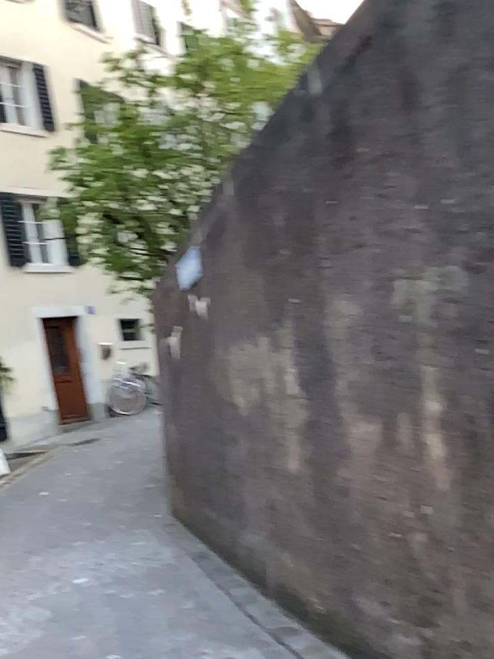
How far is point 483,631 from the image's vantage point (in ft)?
11.5

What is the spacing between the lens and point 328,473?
4894 mm

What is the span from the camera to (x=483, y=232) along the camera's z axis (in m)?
3.34

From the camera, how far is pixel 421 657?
4.00 meters

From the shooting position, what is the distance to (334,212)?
4668mm

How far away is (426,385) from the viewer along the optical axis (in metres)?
3.83

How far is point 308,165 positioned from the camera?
5.02m
